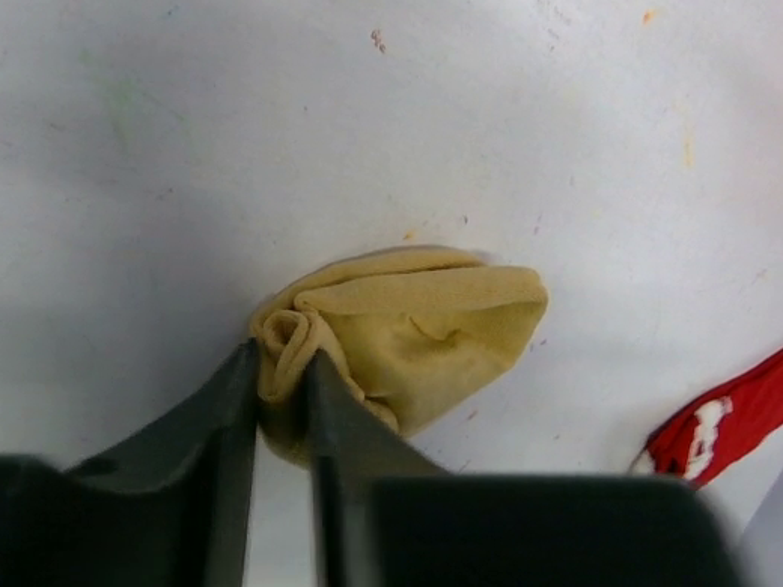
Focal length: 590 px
the red sock seen at (729, 420) left-right relation to gripper:
right
jaw tips to the red sock seen at (729, 420) forward along the gripper's axis:
0.090 m
